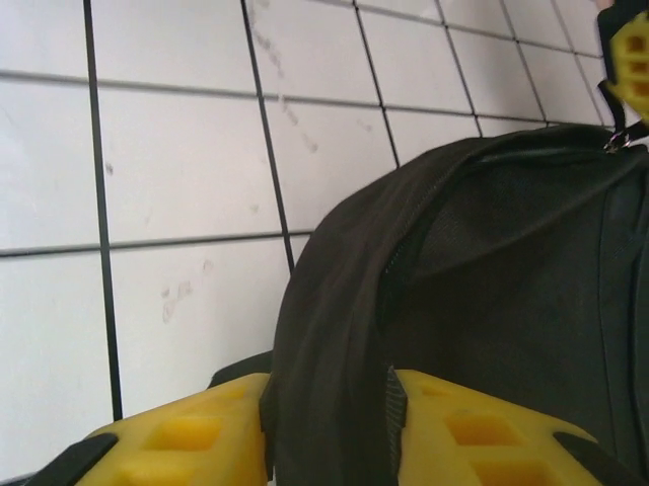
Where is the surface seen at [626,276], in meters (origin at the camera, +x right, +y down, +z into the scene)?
(0.193, 0.019, 0.254)

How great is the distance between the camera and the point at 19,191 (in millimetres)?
198

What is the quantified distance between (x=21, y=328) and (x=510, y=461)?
207mm

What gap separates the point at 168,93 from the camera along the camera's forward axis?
24.6 centimetres

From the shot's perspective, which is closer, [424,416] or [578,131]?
[424,416]

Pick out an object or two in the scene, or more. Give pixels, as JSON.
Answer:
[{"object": "zip", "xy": [398, 254]}]

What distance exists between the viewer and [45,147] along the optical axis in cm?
20.8

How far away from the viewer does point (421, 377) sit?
0.084 meters

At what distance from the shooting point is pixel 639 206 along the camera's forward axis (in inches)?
10.10

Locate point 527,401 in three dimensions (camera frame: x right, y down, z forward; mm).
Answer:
(112, 85, 218)

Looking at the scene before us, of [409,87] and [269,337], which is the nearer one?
[269,337]

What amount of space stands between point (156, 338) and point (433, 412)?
0.171 metres

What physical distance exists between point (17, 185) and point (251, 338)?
5.57 inches

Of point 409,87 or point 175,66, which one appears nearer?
point 175,66

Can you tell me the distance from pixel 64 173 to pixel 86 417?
0.403 ft

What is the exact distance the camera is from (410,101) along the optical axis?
330mm

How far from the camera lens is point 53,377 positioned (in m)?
0.181

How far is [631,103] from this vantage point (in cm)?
19.6
